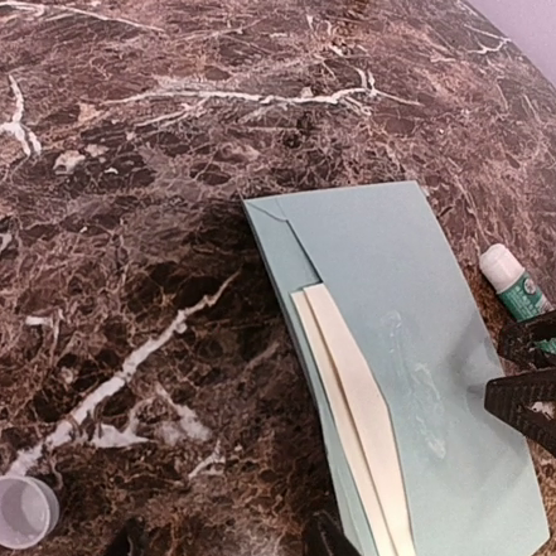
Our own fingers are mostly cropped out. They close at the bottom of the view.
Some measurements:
Could you tell me how far to the left or right the small white round cap is from the fingers? Give it in inches. Answer in a sentence.
=> The TCP must translate sideways to align with the small white round cap, by 2.6 inches left.
Ignoring left-right and up-down, how far ahead of the fingers along the gripper's axis is the small white round cap? Give it in inches. Answer in a sentence.
=> Along the gripper's pointing direction, the small white round cap lies ahead of the fingertips by 0.7 inches.
